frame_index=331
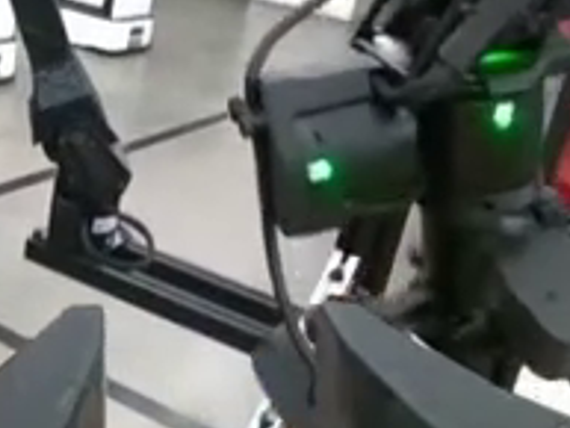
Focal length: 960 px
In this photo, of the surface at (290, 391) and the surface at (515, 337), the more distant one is the surface at (290, 391).
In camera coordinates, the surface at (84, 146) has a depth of 71cm.
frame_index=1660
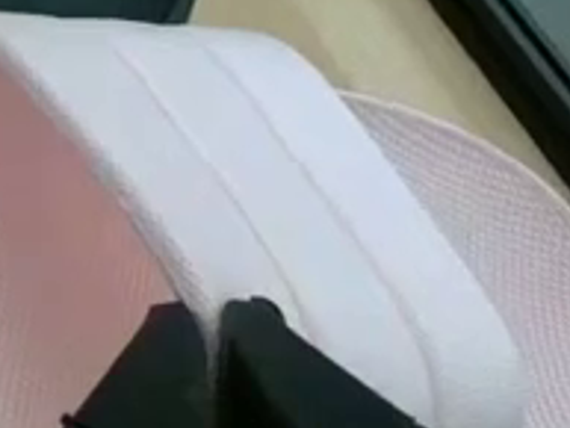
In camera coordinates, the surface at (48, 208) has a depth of 15cm.
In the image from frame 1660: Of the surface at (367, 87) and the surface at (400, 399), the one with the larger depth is the surface at (367, 87).
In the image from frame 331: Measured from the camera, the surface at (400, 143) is 43cm away.
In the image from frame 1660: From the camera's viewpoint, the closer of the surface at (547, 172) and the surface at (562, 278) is the surface at (562, 278).
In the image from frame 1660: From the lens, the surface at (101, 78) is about 14cm away.
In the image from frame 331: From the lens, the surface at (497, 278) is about 46cm away.
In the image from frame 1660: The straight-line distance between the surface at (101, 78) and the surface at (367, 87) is 22cm.
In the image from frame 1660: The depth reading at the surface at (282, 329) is 10cm.
